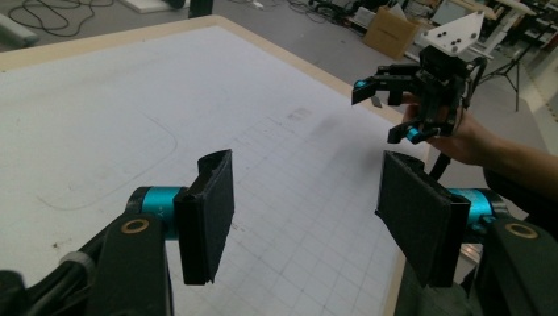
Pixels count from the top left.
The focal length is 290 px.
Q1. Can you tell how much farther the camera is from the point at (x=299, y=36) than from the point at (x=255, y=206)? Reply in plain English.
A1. 2380 mm more distance.

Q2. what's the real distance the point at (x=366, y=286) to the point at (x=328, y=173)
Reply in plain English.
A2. ~152 mm

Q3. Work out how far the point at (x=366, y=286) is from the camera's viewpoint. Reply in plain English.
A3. About 279 mm.

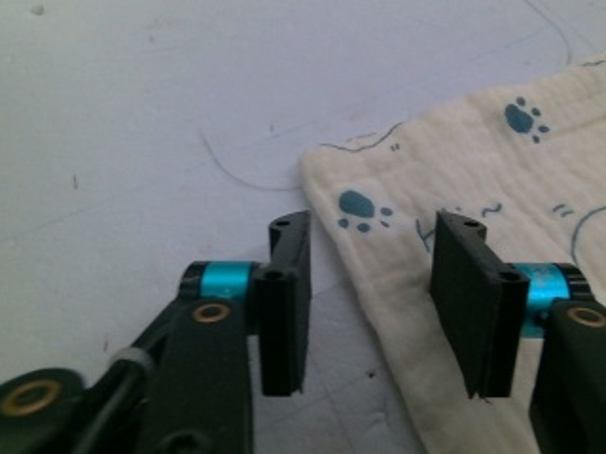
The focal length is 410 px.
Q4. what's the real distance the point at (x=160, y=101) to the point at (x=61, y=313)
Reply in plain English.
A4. ~79 mm

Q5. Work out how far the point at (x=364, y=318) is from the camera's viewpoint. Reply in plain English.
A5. About 106 mm.

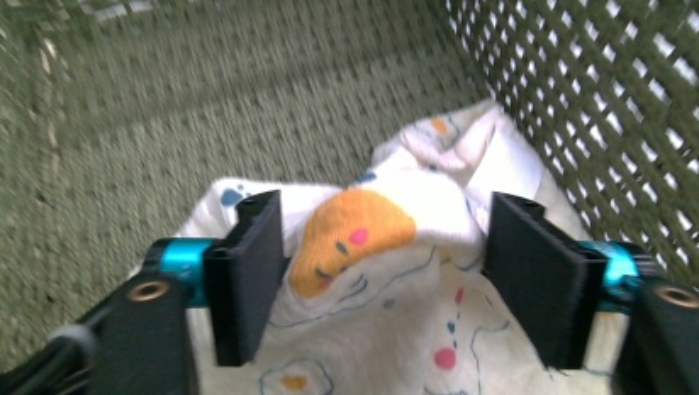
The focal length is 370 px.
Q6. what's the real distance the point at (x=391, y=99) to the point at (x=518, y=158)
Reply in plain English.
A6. ~78 mm

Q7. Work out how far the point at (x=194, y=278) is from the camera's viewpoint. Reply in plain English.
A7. About 76 mm.

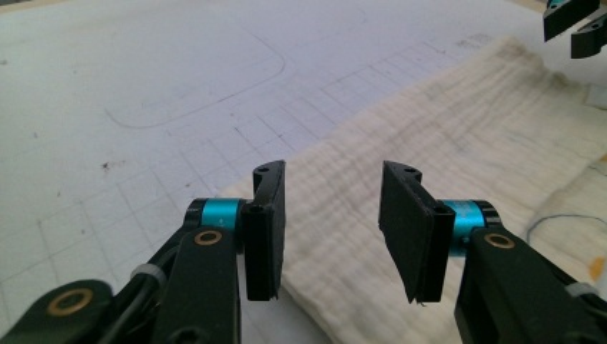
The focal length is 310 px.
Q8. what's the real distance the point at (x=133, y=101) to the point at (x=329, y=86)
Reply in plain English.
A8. ~140 mm

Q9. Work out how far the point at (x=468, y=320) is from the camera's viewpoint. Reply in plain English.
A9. About 68 mm.

